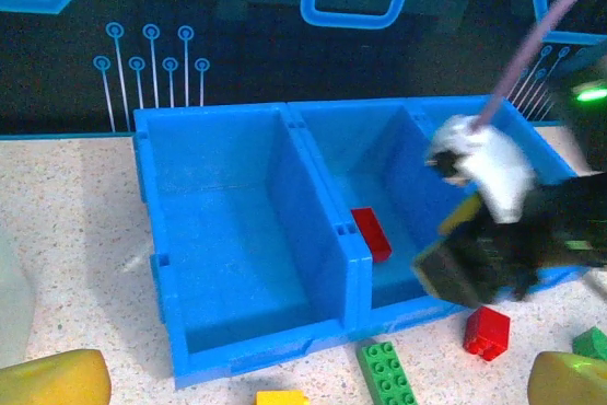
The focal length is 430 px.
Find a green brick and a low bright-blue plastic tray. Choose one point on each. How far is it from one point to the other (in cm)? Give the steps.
Green brick: pixel (384, 374), depth: about 38.2 cm
Low bright-blue plastic tray: pixel (268, 279), depth: about 43.9 cm
Offset across the image: about 13.5 cm
Depth offset = 43.9 - 38.2 = 5.7 cm
Straight-line distance = sqrt(offset across the image^2 + depth offset^2) = sqrt(13.5^2 + 5.7^2) = 14.7 cm
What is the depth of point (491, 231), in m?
0.28
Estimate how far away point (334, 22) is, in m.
0.52
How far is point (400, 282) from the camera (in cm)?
47.1
